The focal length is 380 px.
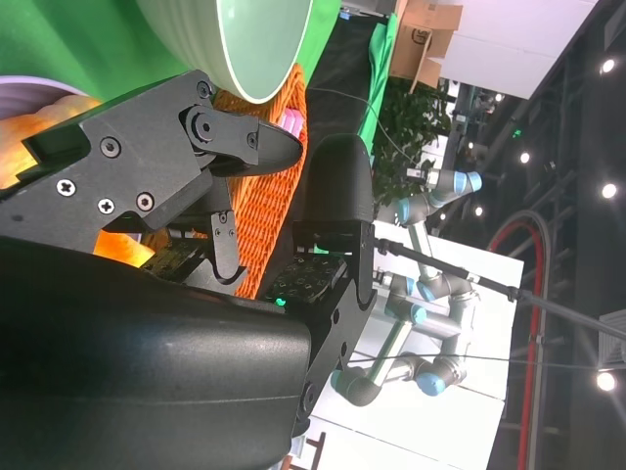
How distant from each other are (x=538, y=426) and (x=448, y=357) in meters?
3.138

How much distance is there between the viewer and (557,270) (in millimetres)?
4597

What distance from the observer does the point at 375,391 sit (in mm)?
1525

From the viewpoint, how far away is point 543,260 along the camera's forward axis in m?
4.755

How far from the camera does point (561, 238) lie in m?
4.672

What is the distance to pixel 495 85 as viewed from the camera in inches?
106.88

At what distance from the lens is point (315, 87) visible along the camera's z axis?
1.213m

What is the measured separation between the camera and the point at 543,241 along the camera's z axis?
15.898ft

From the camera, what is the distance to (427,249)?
1885mm

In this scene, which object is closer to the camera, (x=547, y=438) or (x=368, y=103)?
(x=368, y=103)

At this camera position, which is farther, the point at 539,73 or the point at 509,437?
the point at 509,437

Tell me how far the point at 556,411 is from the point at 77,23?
16.237 feet

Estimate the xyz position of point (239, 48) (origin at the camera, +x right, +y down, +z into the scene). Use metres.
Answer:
(-0.075, -0.180, 0.367)

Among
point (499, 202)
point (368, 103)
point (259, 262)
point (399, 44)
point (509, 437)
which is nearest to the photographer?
point (259, 262)

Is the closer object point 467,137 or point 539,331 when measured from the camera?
point 539,331

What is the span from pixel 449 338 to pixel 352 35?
140.5cm

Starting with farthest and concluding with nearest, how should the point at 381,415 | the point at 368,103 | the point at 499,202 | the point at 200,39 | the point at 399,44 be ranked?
the point at 499,202, the point at 399,44, the point at 381,415, the point at 368,103, the point at 200,39

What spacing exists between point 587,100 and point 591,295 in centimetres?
255.8

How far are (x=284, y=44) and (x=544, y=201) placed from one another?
5.817m

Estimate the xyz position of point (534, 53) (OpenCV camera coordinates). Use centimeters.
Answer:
(140.5, -116.6, 242.8)

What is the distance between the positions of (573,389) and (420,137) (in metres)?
3.439

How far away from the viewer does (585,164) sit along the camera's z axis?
446.5 cm

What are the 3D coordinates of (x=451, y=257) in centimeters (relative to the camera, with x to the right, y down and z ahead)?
(80.1, 13.7, 226.4)
